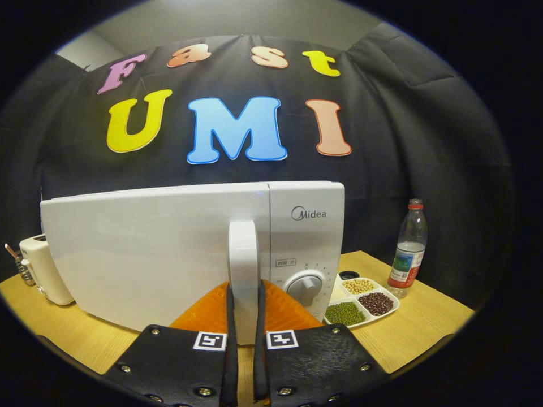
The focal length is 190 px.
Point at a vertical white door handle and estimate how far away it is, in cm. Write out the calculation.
Location: (244, 249)
Edge pixels: (229, 283), (259, 281)
Apparent size = √((259 - 229)² + (283 - 281)²) = 30 px
Real size ≈ 2.0 cm
Depth = focal length × real size / apparent size = 190 × 2.0 / 30 = 12.7 cm
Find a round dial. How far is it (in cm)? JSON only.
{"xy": [305, 286], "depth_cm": 14.6}
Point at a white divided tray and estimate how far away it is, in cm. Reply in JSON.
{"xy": [362, 302], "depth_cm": 24.2}
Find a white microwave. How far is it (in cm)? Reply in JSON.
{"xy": [150, 249], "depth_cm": 14.0}
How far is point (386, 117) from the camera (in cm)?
54.7
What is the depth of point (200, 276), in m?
0.14
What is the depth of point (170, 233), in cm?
13.9
